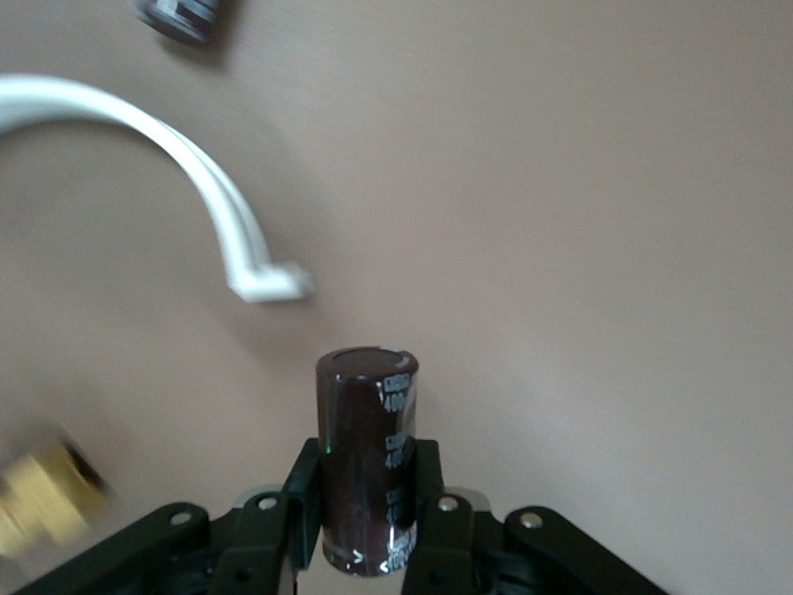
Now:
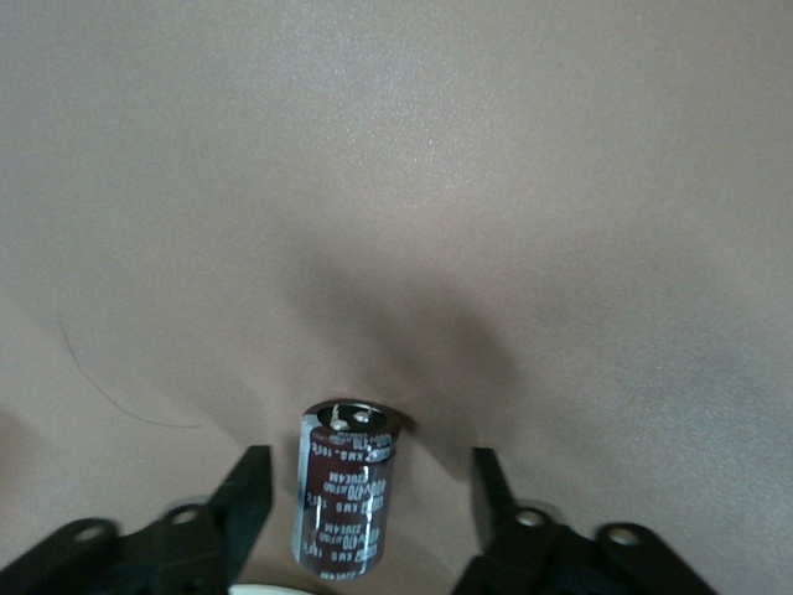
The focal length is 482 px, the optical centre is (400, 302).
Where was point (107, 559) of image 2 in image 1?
on the gripper
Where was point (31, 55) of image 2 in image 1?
out of view
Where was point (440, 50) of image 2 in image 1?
out of view
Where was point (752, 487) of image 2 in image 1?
[480, 56]
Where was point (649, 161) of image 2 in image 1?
out of view
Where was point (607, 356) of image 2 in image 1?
out of view
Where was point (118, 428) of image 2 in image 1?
out of view
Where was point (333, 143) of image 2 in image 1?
out of view
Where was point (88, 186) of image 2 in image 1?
out of view
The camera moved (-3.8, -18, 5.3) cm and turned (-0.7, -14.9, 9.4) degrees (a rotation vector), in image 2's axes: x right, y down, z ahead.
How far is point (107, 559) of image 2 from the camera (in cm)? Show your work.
Same point in image 1: it moves with the camera, so can't triangulate
Depth by eye ≈ 10.2 cm
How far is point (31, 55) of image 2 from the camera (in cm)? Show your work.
Same point in image 1: out of view, so can't triangulate
Depth by eye ≈ 15.7 cm
